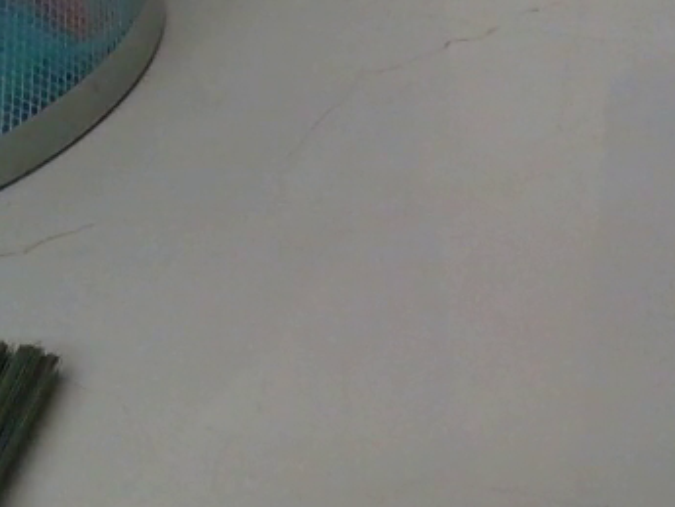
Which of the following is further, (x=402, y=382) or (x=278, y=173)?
(x=278, y=173)

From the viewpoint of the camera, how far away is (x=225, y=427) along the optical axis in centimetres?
19.5

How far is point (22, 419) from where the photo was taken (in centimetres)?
20.2

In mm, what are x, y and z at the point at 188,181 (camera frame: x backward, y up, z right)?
(-270, 24, -50)

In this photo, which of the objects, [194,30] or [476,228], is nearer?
[476,228]

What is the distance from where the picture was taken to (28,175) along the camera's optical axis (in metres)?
0.29

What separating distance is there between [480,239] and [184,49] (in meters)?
0.17

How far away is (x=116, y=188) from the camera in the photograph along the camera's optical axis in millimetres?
275

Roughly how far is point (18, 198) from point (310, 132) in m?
0.10

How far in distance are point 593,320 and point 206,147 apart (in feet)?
0.50

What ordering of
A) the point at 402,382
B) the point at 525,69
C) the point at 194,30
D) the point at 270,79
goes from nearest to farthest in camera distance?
the point at 402,382 < the point at 525,69 < the point at 270,79 < the point at 194,30

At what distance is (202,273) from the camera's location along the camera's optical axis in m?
0.24

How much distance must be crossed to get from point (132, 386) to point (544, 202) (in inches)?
5.09

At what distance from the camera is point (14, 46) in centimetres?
26.9

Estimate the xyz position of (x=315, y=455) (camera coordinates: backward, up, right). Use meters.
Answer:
(-0.184, -0.049, -0.005)

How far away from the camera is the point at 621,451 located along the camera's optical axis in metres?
0.17

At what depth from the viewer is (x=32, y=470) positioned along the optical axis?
0.20 meters

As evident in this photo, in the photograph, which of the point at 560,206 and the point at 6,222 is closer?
the point at 560,206

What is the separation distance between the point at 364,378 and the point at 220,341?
0.146 ft

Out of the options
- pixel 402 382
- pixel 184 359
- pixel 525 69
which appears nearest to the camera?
pixel 402 382

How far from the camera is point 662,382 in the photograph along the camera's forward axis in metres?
0.18

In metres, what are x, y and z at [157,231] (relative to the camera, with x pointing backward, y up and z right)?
(-0.255, 0.006, -0.057)

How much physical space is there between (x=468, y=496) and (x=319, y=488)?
35mm
